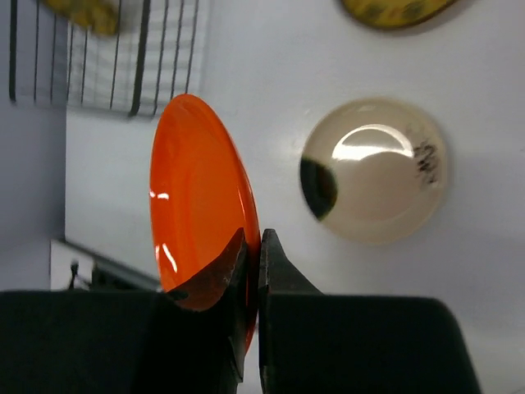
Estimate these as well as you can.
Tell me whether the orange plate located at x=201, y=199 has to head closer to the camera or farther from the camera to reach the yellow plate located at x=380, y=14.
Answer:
farther
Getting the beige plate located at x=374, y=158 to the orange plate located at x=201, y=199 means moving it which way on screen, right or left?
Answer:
left
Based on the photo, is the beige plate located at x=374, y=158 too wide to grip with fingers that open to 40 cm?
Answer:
no
